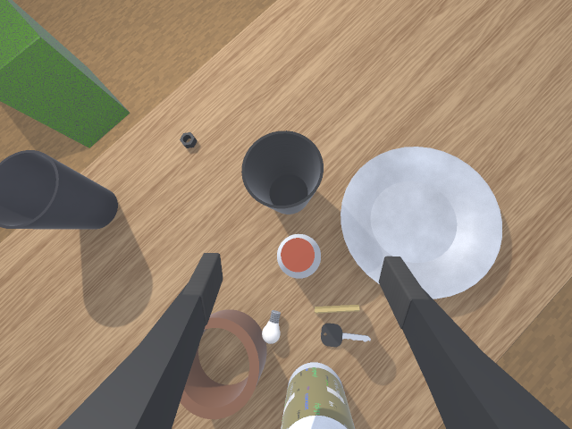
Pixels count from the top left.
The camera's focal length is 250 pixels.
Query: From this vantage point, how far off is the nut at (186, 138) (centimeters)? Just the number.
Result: 36.2
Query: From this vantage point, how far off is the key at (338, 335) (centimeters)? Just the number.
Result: 29.3
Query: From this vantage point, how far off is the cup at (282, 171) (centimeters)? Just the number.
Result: 32.7
